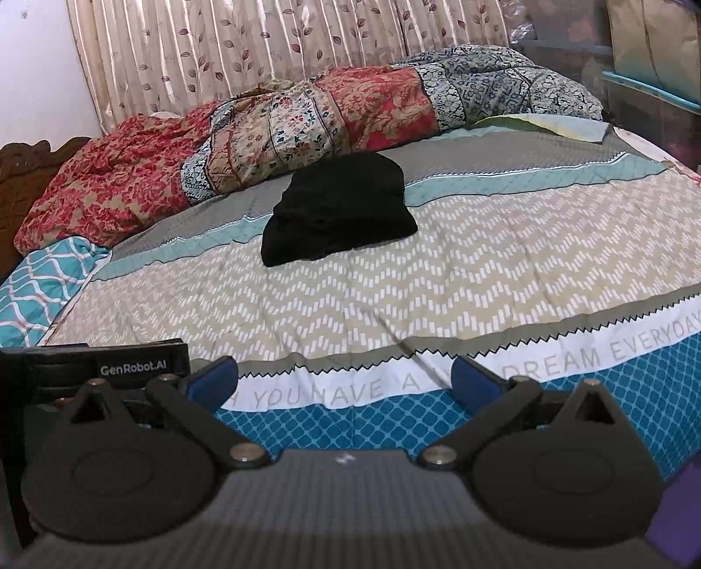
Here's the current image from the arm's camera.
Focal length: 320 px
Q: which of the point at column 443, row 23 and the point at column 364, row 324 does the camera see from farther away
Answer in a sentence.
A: Out of the point at column 443, row 23 and the point at column 364, row 324, the one further from the camera is the point at column 443, row 23.
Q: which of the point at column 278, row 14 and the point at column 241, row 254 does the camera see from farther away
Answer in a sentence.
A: Out of the point at column 278, row 14 and the point at column 241, row 254, the one further from the camera is the point at column 278, row 14.
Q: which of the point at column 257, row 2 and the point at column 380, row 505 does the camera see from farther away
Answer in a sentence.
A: Out of the point at column 257, row 2 and the point at column 380, row 505, the one further from the camera is the point at column 257, row 2.
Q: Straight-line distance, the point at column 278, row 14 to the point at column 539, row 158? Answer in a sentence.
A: From the point at column 278, row 14 to the point at column 539, row 158 it is 119.4 cm.
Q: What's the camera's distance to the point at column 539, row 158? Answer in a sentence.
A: Relative to the camera, the point at column 539, row 158 sits at a depth of 53.3 cm.
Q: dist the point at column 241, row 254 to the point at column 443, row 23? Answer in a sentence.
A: A string stretched from the point at column 241, row 254 to the point at column 443, row 23 would measure 135.6 cm.
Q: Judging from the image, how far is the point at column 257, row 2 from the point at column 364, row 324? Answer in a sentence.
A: The direct distance between the point at column 257, row 2 and the point at column 364, row 324 works out to 141.8 cm.
